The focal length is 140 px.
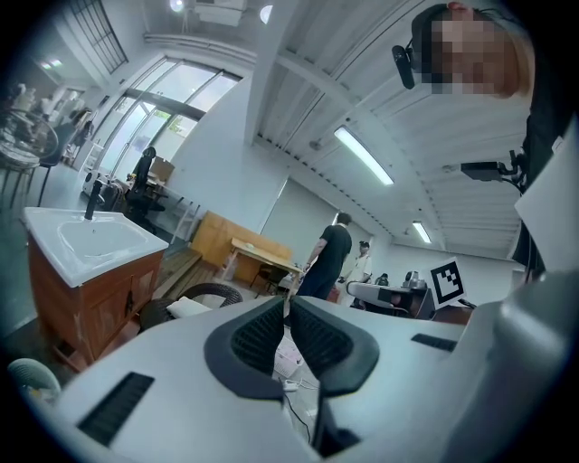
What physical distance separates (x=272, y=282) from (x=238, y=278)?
0.792 m

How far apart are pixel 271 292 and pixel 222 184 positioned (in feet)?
8.109

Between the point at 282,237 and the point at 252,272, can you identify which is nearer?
the point at 252,272

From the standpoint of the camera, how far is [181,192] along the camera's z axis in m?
2.296

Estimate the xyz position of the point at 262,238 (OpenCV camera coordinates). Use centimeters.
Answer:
(-53.5, 19.5, 284.8)

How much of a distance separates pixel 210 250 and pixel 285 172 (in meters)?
2.385

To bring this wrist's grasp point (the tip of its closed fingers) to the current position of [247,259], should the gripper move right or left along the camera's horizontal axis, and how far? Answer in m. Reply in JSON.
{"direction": "left", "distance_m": 0.822}

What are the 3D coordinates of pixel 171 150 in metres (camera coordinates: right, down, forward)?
(-2.759, -1.862, 2.377)

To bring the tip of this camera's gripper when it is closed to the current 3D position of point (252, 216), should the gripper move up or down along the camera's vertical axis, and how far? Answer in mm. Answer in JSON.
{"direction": "up", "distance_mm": 323}

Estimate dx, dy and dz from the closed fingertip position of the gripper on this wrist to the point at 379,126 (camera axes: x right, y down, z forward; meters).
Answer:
(1.206, -1.425, 1.249)

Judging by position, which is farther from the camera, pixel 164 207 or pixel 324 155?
pixel 324 155

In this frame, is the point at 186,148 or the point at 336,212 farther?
the point at 336,212

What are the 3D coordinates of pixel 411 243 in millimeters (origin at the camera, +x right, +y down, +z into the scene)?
(4197, 502, 3730)

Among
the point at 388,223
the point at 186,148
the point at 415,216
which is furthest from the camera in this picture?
the point at 388,223

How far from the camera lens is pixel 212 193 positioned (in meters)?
2.530

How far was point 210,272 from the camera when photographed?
81.82 inches

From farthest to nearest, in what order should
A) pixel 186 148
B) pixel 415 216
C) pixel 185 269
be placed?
pixel 415 216
pixel 186 148
pixel 185 269

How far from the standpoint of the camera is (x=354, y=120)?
1490mm

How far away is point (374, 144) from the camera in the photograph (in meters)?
1.674

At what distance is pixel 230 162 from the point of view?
8.574ft

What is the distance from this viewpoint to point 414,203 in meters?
2.267

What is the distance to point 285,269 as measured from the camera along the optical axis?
230.3 cm

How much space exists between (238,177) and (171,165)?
1396 mm

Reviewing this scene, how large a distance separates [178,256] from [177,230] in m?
0.409

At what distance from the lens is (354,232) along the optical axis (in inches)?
156.00

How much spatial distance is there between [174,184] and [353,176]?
12.367ft

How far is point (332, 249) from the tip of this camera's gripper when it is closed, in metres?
1.549
